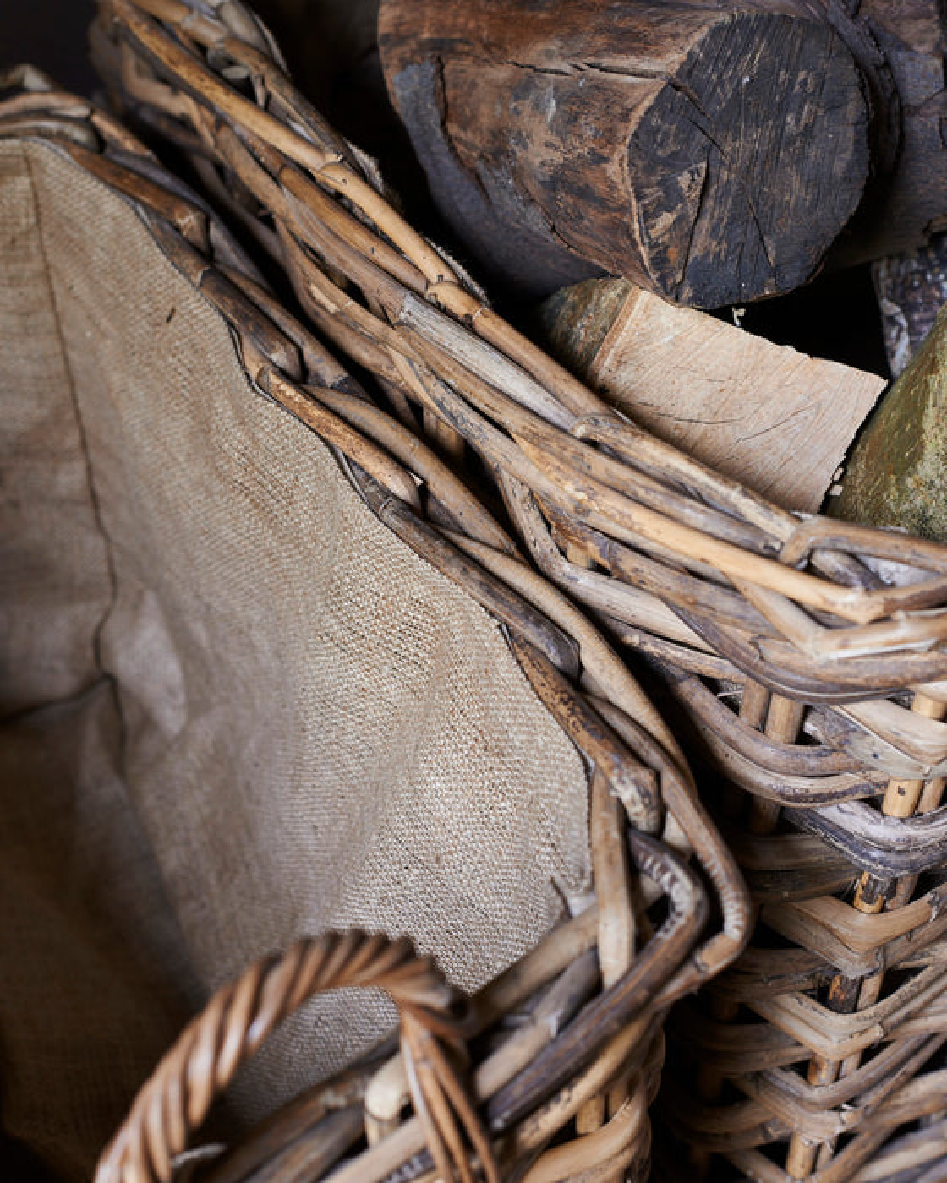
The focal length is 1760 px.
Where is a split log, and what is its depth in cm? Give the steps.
Position in the image: (712, 387)
Endpoints: (543, 306), (848, 448)
Size in pixels = √((848 - 543)² + (448 - 306)²) = 336 px
True size ≈ 13.0 cm
Depth = focal length · true size / size in pixels = 1760 · 13.0 / 336 = 68.1 cm
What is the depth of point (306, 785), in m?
0.830
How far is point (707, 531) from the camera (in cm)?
59.1
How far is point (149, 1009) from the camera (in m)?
0.901
